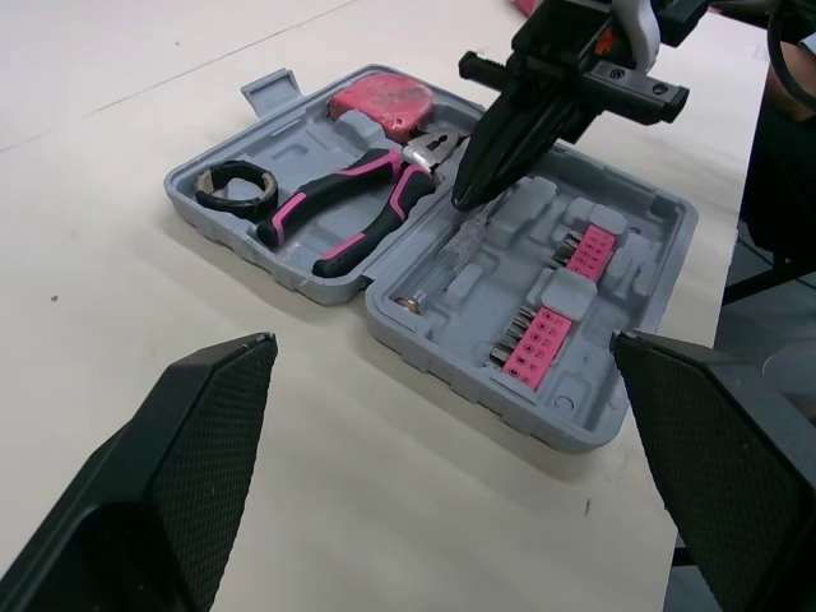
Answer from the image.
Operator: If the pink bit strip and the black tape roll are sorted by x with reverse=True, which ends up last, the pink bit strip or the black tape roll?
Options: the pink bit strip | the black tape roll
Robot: the black tape roll
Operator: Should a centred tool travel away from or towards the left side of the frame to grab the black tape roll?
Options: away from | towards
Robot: towards
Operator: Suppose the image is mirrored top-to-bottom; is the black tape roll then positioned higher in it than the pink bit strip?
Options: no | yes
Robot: no
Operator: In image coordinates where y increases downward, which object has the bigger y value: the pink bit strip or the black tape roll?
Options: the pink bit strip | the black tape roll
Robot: the pink bit strip
